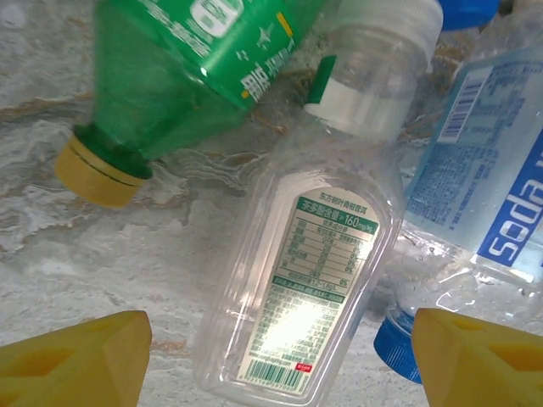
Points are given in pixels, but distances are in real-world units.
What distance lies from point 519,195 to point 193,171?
135 mm

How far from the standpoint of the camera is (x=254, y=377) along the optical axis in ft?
0.393

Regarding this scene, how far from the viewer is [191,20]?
0.094m

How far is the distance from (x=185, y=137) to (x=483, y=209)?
4.46 inches

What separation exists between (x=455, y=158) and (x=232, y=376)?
125mm

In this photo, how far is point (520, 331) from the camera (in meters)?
0.073

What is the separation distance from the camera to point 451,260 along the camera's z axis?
0.142 meters

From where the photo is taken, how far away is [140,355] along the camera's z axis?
3.44 inches

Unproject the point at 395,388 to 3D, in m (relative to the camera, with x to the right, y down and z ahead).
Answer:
(0.072, 0.110, 0.197)

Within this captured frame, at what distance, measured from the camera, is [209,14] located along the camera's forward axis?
3.71 inches

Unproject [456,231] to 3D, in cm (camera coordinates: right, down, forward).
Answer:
(7.0, 1.0, 12.8)

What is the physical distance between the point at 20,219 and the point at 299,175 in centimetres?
14.1

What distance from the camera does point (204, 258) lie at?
17.1 cm

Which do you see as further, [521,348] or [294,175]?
[294,175]

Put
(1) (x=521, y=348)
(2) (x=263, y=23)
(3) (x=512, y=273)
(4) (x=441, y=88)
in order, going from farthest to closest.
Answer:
(4) (x=441, y=88) → (3) (x=512, y=273) → (2) (x=263, y=23) → (1) (x=521, y=348)

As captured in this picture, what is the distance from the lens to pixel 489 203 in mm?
120

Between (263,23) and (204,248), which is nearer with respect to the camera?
(263,23)

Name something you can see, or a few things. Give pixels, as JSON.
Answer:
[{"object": "clear bottle", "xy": [305, 280]}]
